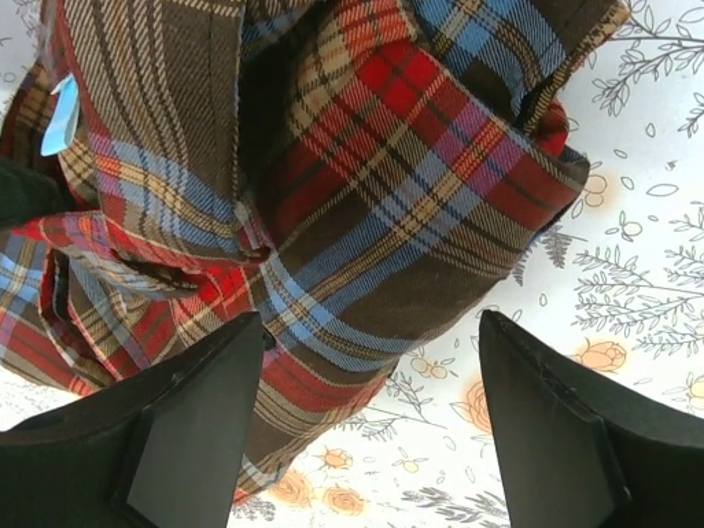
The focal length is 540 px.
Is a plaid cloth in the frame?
Yes
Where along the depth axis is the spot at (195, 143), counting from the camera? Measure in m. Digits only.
0.132
